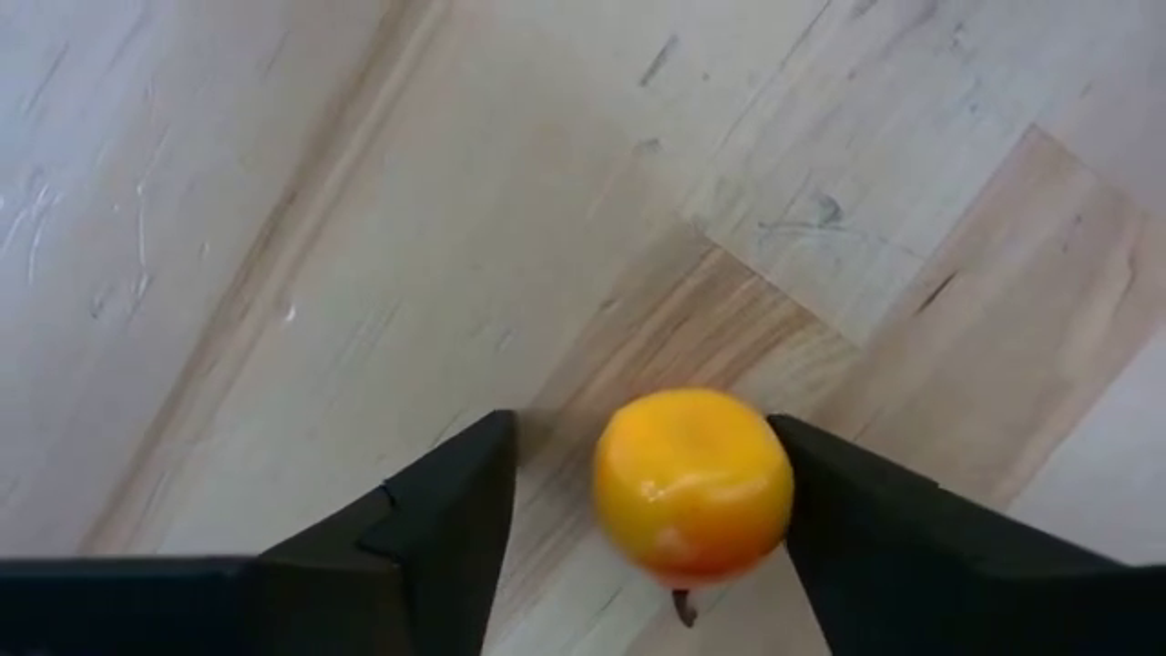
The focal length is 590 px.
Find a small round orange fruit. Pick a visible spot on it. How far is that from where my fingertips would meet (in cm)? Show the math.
Where the fingertips would meet: at (642, 436), depth ≈ 11.0 cm
Small round orange fruit: at (695, 472), depth ≈ 7.8 cm
Ahead = object depth − fingertip depth = 7.8 − 11.0 = -3.2 cm
Right of the fingertips ≈ 0.4 cm
Down from the fingertips ≈ -0.1 cm
Total distance = √(ahead² + right² + down²) = √((-3.2)² + 0.4² + (-0.1)²) = 3.2 cm
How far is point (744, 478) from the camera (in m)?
0.078
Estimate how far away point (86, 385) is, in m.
0.104
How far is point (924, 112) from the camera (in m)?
0.096
